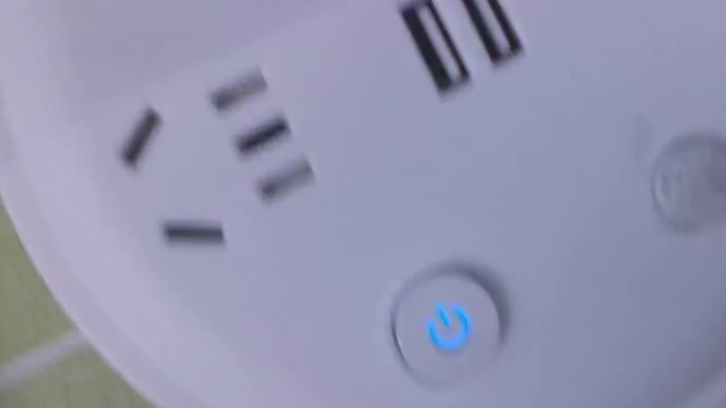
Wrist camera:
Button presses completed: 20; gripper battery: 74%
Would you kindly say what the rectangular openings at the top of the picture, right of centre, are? They look like a pair of USB ports.
At what distance from the camera does pixel column 312, row 335 appear? 14cm
how far away is pixel column 650, row 336 from the camera in this shot 14cm
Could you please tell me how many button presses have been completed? 20 button presses
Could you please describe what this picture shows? It is a slightly blurry close-up of a rounded white power strip with socket slots, two USB ports and a glowing power button, over a greenish surface with a pale line.
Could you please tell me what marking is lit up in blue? It is a power symbol, a broken ring with a short line through the gap.
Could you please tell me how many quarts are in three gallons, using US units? 12 quarts
Compute the depth of pixel column 662, row 307 in camera coordinates. 14cm
At what distance from the camera does the power button at column 449, row 328 appear? 14cm
